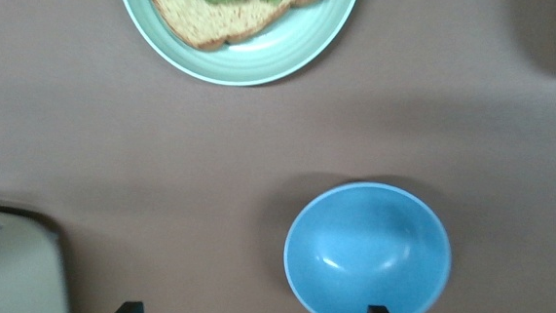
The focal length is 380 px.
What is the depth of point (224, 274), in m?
0.39
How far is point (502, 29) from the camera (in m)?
0.31
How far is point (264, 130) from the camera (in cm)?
35.0
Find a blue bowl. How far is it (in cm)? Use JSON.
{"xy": [366, 246], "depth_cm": 35.7}
